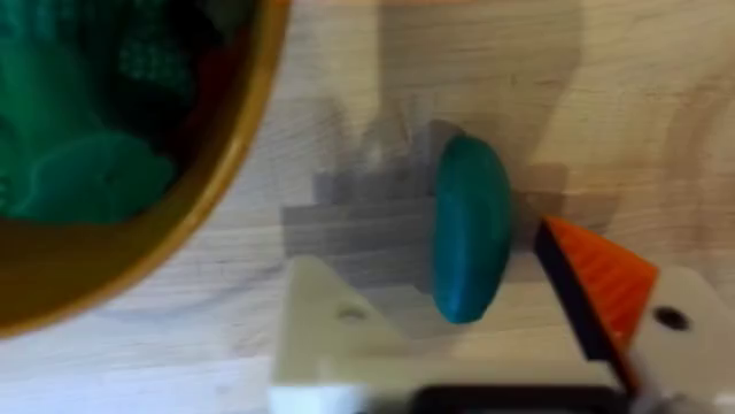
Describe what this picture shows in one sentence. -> A robot gripper reaches toward a smooth, elongated green object on a wooden surface, next to a yellowish-brown round container holding green items.
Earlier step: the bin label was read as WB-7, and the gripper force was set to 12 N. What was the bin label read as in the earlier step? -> The bin label was read as WB-7.
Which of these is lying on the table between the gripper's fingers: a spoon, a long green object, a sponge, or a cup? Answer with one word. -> Object
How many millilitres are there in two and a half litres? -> There are 2,500 millilitres in two and a half litres.
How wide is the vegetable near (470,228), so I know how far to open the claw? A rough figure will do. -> around 0.03 m
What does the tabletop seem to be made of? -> Light-coloured wood
